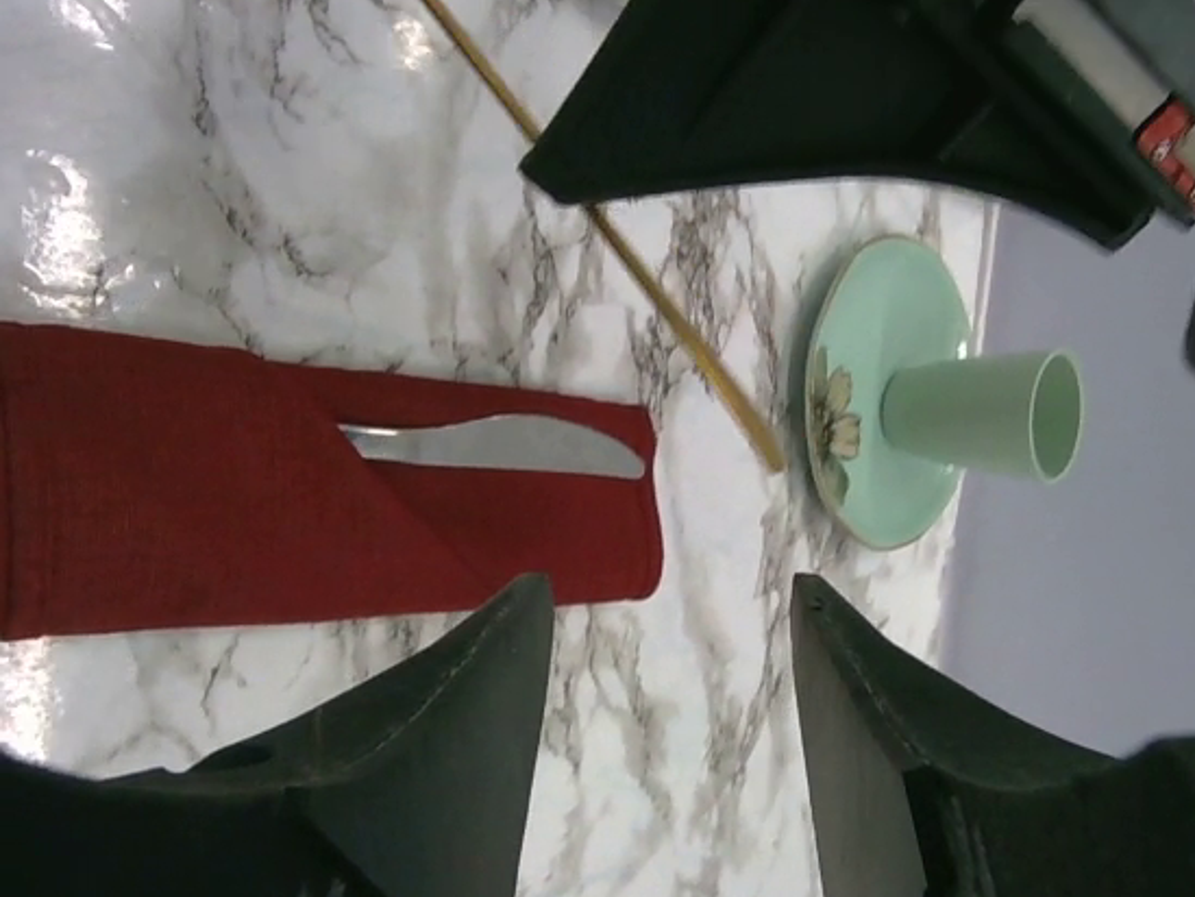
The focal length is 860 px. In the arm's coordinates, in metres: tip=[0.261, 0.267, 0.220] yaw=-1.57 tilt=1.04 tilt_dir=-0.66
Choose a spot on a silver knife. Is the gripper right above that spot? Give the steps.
Silver knife: at (506, 440)
Spot straight below the gripper: (273, 496)
Offset right in the image ≈ 0.093 m
Offset up in the image ≈ 0.012 m
Image right, in the arm's axes = (cos(yaw), sin(yaw)) = (cos(-1.57), sin(-1.57)) = (0.001, -1.000)
Image up, in the arm's axes = (-sin(yaw), cos(yaw)) = (1.000, 0.001)
Move = offset right × image right + offset up × image up = 0.093 × (0.001, -1.000) + 0.012 × (1.000, 0.001) = (0.012, -0.093) m
Goal = tip + move = (0.261, 0.267) + (0.012, -0.093) = (0.273, 0.174) m
Distance to move = √(0.012² + (-0.093)²) = 0.094 m
Lined up (within 0.02 m)? 0.094 ≥ 0.02, so no
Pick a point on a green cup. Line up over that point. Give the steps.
Green cup: at (1004, 416)
Spot straight below the gripper: (273, 496)
Offset right in the image ≈ 0.369 m
Offset up in the image ≈ 0.013 m
Image right, in the arm's axes = (cos(yaw), sin(yaw)) = (cos(-1.57), sin(-1.57)) = (0.001, -1.000)
Image up, in the arm's axes = (-sin(yaw), cos(yaw)) = (1.000, 0.001)
Move = offset right × image right + offset up × image up = 0.369 × (0.001, -1.000) + 0.013 × (1.000, 0.001) = (0.013, -0.369) m
Goal = tip + move = (0.261, 0.267) + (0.013, -0.369) = (0.274, -0.102) m
Distance to move = √(0.013² + (-0.369)²) = 0.369 m
Lined up before moving (within 0.02 m)? 0.369 ≥ 0.02, so no
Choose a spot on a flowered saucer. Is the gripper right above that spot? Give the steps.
Flowered saucer: at (893, 314)
Spot straight below the gripper: (273, 496)
Offset right in the image ≈ 0.393 m
Offset up in the image ≈ 0.076 m
Image right, in the arm's axes = (cos(yaw), sin(yaw)) = (cos(-1.57), sin(-1.57)) = (0.001, -1.000)
Image up, in the arm's axes = (-sin(yaw), cos(yaw)) = (1.000, 0.001)
Move = offset right × image right + offset up × image up = 0.393 × (0.001, -1.000) + 0.076 × (1.000, 0.001) = (0.076, -0.393) m
Goal = tip + move = (0.261, 0.267) + (0.076, -0.393) = (0.337, -0.126) m
Distance to move = √(0.076² + (-0.393)²) = 0.400 m
Lined up (within 0.02 m)? 0.400 ≥ 0.02, so no
